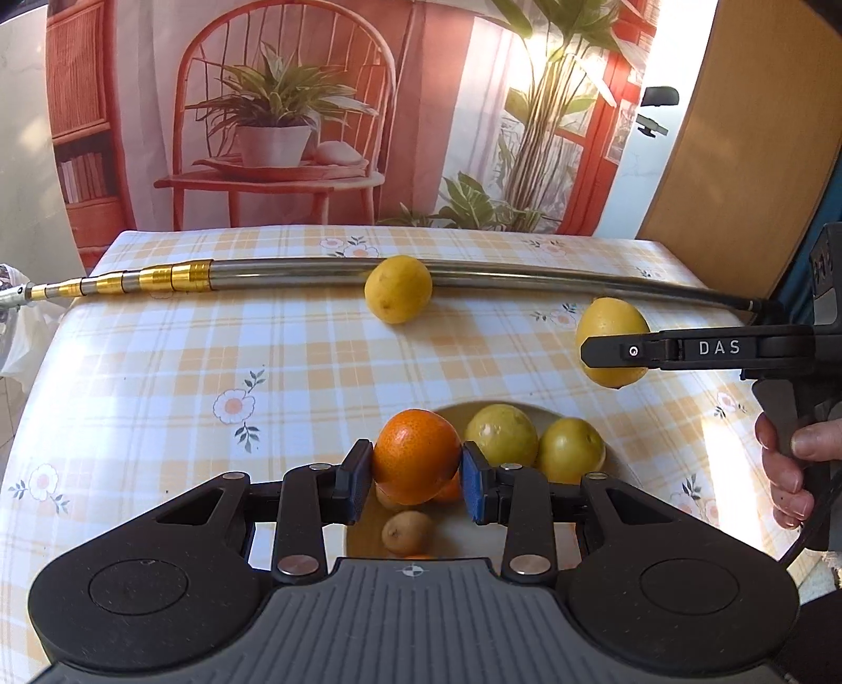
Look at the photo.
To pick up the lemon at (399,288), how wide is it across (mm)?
59 millimeters wide.

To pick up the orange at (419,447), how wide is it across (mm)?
36 millimeters wide.

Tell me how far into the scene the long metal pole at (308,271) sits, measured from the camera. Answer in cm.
Depth: 34.7 centimeters.

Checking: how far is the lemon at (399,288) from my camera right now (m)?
About 0.312 meters.

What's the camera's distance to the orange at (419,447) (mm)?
The orange at (419,447) sits about 139 millimeters away.

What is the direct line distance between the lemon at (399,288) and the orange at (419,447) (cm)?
I'd say 19.3 centimeters.

